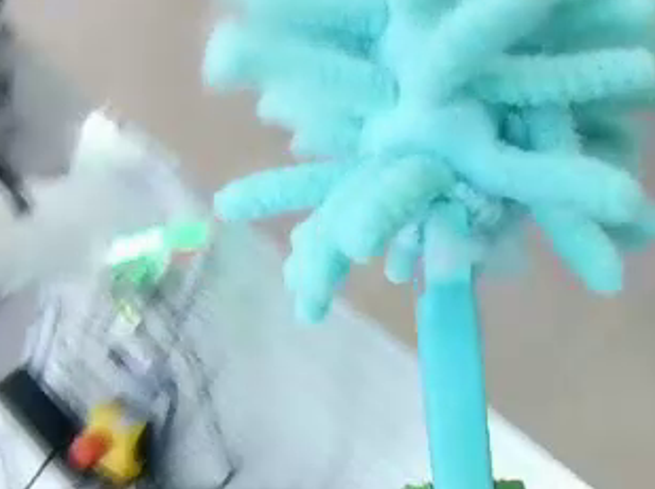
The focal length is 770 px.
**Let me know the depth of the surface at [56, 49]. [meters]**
By my estimate, the surface at [56, 49] is 0.771 m from the camera.

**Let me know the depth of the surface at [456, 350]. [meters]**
By my estimate, the surface at [456, 350] is 0.119 m from the camera.

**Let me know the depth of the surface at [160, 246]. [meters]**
By my estimate, the surface at [160, 246] is 0.822 m from the camera.

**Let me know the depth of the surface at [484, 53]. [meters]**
By my estimate, the surface at [484, 53] is 0.115 m from the camera.

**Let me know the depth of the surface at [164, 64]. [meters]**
By my estimate, the surface at [164, 64] is 0.676 m from the camera.

